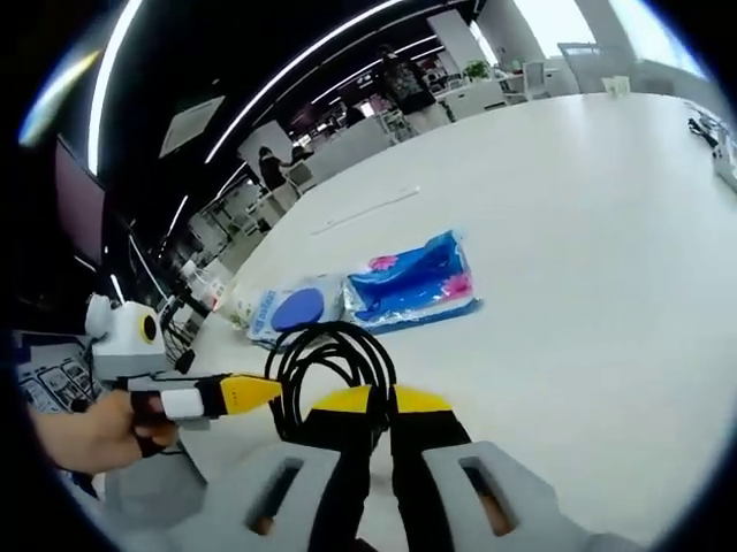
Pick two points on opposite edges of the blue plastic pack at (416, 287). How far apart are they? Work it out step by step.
Physical size ≈ 13.8 cm
Endpoints: (344, 314), (469, 268)
Apparent size = sqrt((469 - 344)^2 + (314 - 268)^2) = 133 px
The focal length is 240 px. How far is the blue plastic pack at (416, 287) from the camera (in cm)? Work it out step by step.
Depth = focal length * physical size / apparent size = 240 * 13.8 / 133 = 24.9 cm
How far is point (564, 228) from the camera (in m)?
0.20
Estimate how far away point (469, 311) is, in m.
0.20
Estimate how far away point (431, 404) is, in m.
0.09
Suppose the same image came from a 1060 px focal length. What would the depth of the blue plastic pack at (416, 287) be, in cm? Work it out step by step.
Depth = focal length * physical size / apparent size = 1060 * 13.8 / 133 = 110.0 cm
